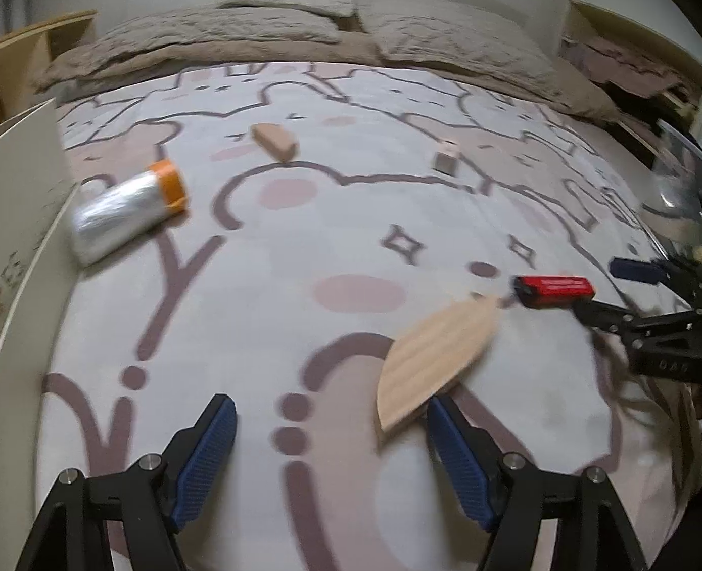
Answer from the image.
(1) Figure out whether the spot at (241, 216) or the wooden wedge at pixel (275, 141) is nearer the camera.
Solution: The spot at (241, 216)
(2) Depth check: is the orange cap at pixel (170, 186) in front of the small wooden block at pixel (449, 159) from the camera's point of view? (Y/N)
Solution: Y
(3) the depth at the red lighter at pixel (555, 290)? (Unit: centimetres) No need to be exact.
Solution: 17 cm
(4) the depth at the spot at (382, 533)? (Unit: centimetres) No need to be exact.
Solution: 9 cm
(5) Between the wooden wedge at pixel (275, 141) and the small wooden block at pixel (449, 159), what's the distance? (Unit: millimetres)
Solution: 159 mm
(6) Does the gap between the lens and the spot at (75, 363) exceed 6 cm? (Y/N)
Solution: Y
